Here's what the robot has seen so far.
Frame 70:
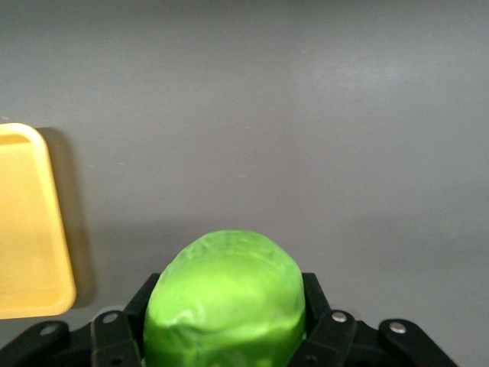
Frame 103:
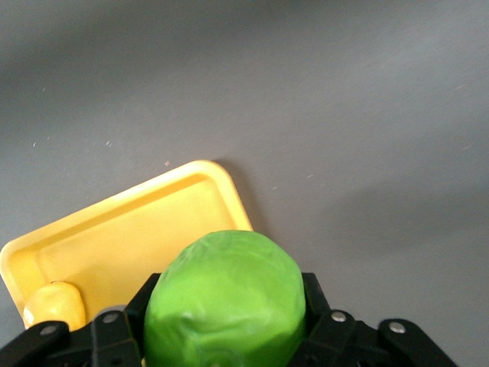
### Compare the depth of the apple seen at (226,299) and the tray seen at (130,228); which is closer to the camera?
the apple

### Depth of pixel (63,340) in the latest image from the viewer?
10.6 centimeters

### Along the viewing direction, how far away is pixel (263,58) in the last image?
32.6 centimeters

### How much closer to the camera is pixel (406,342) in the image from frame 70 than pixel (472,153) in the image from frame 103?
21.4 centimeters

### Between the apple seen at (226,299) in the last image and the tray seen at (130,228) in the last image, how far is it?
30.4 centimeters

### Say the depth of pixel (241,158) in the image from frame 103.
34.4 centimeters

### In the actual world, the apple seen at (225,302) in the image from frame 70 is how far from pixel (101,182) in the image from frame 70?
35.7 centimeters

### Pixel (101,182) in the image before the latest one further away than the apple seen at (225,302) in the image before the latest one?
yes

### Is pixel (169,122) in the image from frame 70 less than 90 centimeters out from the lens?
yes

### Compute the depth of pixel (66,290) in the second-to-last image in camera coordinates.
39.9 centimeters

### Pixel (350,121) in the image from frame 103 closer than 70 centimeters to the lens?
yes

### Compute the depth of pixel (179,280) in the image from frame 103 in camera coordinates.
11.2 centimeters

